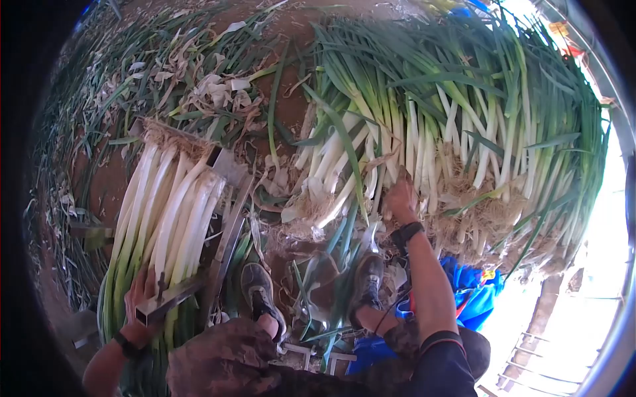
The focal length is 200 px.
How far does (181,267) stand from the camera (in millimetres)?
307

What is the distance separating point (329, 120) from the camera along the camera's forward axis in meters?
0.616

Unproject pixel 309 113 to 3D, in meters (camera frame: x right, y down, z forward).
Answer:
(-0.084, -0.325, 0.699)

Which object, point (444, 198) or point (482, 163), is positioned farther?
point (444, 198)

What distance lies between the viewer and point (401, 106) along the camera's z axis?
625 mm

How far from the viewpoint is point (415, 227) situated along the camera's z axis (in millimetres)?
419

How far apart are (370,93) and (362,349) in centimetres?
93.3

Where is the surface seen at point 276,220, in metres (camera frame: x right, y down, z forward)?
(-0.182, 0.061, 0.646)

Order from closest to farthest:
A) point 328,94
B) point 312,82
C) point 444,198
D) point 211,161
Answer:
point 211,161
point 444,198
point 328,94
point 312,82

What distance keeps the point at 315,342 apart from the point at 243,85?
96.8 centimetres

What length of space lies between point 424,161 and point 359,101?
281 millimetres

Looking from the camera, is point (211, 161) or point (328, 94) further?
point (328, 94)

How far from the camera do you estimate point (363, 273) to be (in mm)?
646

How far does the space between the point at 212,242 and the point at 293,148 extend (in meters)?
0.428

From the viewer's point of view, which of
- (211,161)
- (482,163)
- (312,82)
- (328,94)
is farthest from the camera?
(312,82)

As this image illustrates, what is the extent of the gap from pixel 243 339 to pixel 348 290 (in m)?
0.424

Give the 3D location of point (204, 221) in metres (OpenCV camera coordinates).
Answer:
(-0.282, 0.044, 0.385)

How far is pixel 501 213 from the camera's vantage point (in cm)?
42.4

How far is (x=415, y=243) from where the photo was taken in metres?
0.394

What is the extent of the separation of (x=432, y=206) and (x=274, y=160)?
52.8 centimetres

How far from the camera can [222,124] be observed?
61.5cm

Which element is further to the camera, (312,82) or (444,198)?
(312,82)

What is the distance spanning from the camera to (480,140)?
42.6 cm
